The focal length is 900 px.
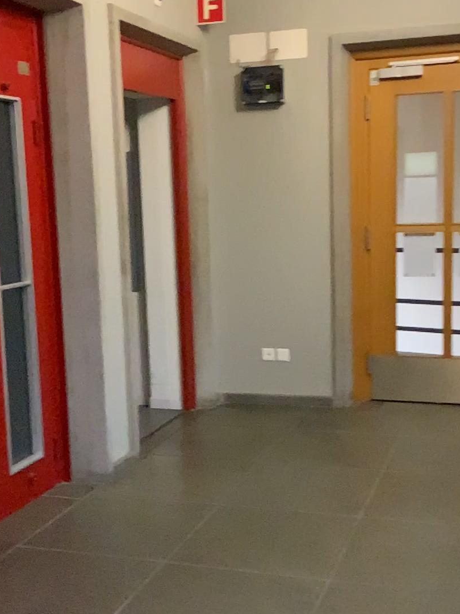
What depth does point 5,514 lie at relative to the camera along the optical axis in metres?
4.16

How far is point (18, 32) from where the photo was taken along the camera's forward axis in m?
4.25

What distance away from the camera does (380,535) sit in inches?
152

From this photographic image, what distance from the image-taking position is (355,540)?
12.6 feet

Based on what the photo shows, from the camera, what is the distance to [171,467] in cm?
491

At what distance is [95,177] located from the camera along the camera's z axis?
14.8 ft

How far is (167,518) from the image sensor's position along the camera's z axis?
4152 mm

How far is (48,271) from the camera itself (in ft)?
15.0

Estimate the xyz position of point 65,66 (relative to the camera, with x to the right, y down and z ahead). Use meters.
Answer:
(-0.80, -1.17, 4.40)

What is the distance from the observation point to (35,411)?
467cm
